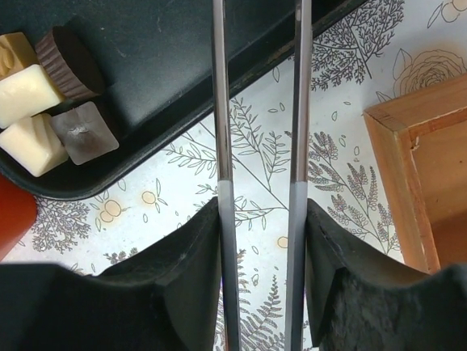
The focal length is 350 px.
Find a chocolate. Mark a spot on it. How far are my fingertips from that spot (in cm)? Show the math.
Where the fingertips would meet: pixel (263, 204), depth ≈ 14.9 cm
Chocolate: pixel (65, 57), depth ≈ 16.2 cm
Ahead = object depth − fingertip depth = 16.2 − 14.9 = 1.3 cm
Right of the fingertips ≈ -9.2 cm
Down from the fingertips ≈ -6.6 cm
Distance = √(ahead² + right² + down²) = √(1.3² + (-9.2)² + (-6.6)²) = 11.4 cm
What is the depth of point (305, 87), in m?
0.123
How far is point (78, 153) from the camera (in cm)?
18.2
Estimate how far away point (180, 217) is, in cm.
21.6
